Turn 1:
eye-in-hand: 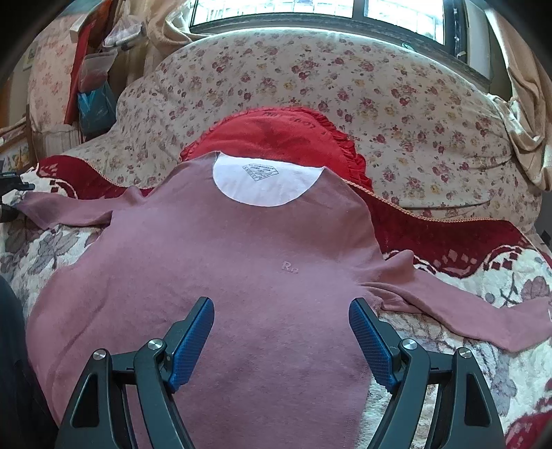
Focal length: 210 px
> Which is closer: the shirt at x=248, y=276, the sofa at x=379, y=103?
The shirt is closest.
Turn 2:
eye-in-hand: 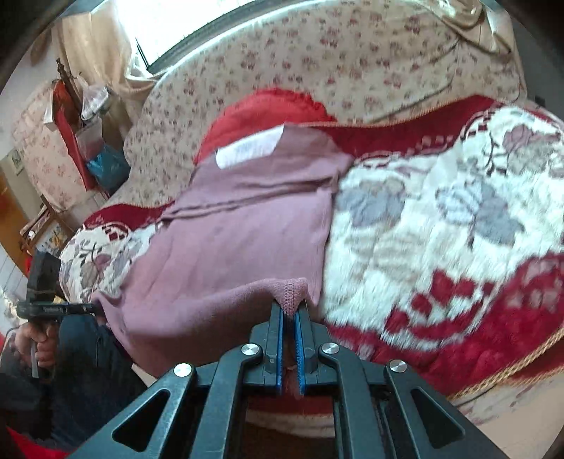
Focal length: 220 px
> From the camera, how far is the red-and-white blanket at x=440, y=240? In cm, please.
Approximately 18.9 cm.
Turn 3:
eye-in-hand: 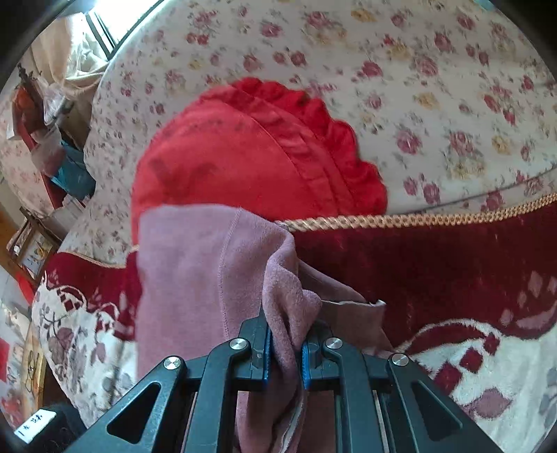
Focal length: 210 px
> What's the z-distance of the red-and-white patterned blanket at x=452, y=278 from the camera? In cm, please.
Approximately 15.1 cm.
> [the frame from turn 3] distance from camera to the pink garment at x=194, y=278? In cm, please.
About 14.5 cm from the camera.
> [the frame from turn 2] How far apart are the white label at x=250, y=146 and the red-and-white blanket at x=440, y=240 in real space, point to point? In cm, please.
My estimate is 40.5 cm.
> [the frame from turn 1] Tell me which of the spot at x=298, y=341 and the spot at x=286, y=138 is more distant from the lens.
The farther one is the spot at x=286, y=138.
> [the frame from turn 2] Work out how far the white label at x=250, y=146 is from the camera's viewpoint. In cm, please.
Its depth is about 43.4 cm.
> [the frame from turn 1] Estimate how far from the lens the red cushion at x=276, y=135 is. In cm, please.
I'd say 35.2 cm.
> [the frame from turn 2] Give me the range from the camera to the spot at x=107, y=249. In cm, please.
Somewhere near 52.3 cm.
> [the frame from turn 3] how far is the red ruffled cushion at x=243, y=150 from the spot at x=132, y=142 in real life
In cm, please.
Looks like 43.2 cm.
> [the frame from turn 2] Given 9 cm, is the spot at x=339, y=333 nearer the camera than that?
no
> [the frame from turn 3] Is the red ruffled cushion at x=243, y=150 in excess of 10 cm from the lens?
yes
